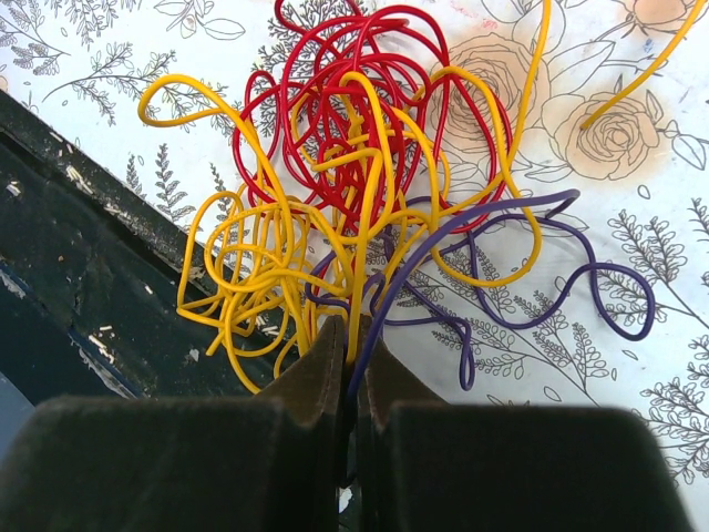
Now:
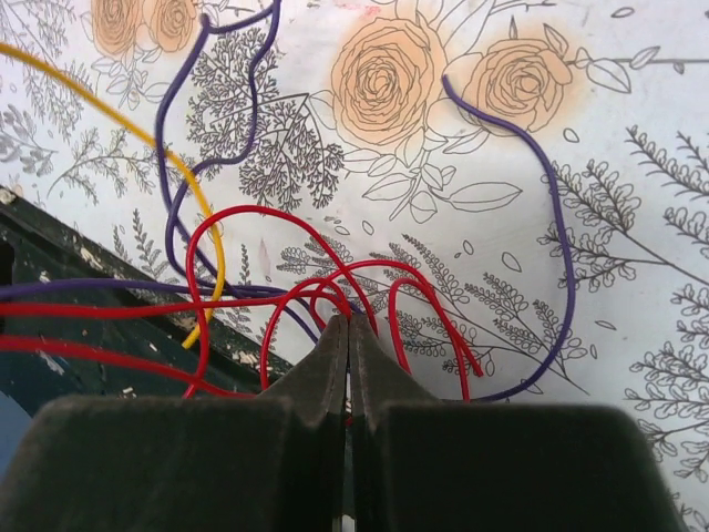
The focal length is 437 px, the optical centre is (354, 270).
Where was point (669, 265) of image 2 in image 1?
[695, 317]
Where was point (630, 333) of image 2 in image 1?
[649, 364]
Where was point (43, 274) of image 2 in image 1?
[14, 183]
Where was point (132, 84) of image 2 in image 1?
[190, 10]
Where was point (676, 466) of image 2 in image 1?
hidden
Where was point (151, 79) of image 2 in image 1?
[216, 12]
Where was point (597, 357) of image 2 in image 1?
[616, 379]
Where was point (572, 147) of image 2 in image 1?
[642, 202]
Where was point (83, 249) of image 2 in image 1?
[70, 168]
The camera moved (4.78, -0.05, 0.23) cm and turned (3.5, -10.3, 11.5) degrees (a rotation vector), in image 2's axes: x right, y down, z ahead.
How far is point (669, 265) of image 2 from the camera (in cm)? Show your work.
Match in image 1: (695, 317)
Lens distortion: small
Corrected for the turn = (695, 317) rotated by (-3.5, 10.3, -11.5) degrees = (852, 264)
Parallax in x = 852 - 669 = 183 px
Pixels from centre = 852 - 354 = 498 px
Depth = (focal length * move right - pixels from centre * move ahead) / parallax = (437 * 4.78 - 498 * 0.23) / 183 = (2088.86 - 114.54) / 183 = 1974.32 / 183 = 10.8 cm
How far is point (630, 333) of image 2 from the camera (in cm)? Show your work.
Match in image 1: (649, 364)
Lens distortion: small
Corrected for the turn = (649, 364) rotated by (-3.5, 10.3, -11.5) degrees = (804, 329)
Parallax in x = 804 - 630 = 174 px
Pixels from centre = 804 - 354 = 450 px
Depth = (focal length * move right - pixels from centre * move ahead) / parallax = (437 * 4.78 - 450 * 0.23) / 174 = (2088.86 - 103.5) / 174 = 1985.36 / 174 = 11.4 cm
